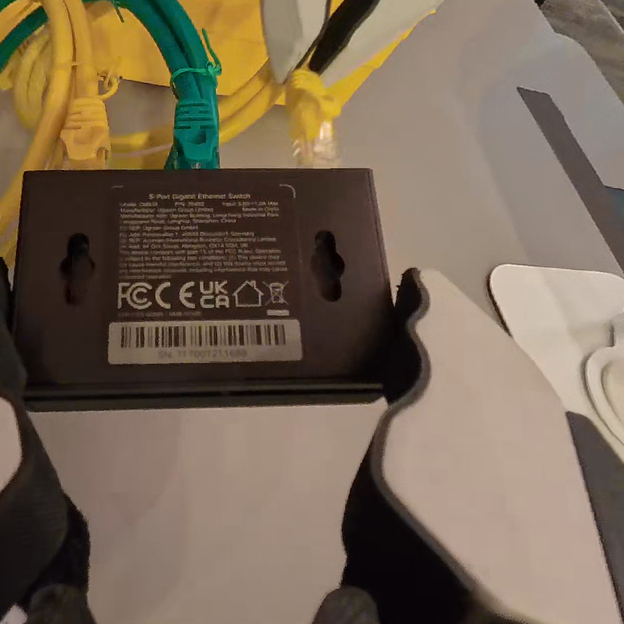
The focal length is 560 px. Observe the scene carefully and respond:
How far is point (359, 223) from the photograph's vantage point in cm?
13.3

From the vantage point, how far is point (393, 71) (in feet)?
1.785

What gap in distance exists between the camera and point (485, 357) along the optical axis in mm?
103

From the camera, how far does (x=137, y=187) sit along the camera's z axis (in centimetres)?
12.3

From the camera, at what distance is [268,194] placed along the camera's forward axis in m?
0.130

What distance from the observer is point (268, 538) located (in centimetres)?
26.4
